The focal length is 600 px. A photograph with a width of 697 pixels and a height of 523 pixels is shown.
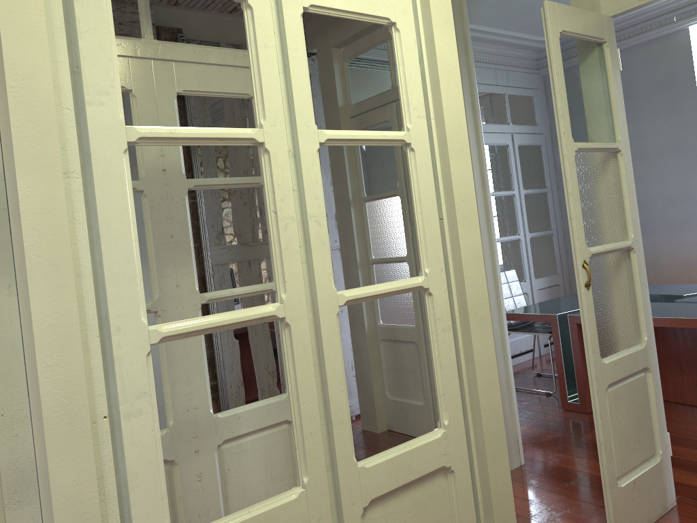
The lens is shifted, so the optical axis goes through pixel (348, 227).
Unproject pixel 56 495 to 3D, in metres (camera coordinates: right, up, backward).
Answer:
(-0.54, -0.49, -1.11)

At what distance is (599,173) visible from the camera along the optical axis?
100 inches

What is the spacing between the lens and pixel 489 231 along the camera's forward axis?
3.30m

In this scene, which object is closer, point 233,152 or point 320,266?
point 320,266

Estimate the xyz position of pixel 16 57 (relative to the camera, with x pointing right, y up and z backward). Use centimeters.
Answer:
(-63, 32, -114)

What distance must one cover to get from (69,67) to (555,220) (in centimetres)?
563

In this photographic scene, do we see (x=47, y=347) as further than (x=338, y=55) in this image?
No

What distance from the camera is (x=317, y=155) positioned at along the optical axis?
1604 millimetres

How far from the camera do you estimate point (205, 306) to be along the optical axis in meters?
3.88

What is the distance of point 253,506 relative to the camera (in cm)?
141

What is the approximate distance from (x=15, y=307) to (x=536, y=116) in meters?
5.38

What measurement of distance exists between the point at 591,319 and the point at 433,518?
1065 mm

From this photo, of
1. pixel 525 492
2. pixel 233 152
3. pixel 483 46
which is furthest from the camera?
pixel 483 46

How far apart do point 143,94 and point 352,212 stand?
2136mm

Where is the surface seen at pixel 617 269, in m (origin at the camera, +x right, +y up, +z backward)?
(1.14, -0.18, -2.56)

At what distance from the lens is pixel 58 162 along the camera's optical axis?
1.17 meters

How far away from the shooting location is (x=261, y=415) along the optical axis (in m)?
2.37

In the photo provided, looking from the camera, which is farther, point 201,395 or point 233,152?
point 233,152

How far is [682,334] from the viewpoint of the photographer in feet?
12.8

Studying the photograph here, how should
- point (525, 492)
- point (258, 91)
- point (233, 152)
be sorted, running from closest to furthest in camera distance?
point (258, 91), point (525, 492), point (233, 152)

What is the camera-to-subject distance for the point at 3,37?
113 centimetres

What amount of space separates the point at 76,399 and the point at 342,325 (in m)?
3.44

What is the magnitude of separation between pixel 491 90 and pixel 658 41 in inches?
58.2
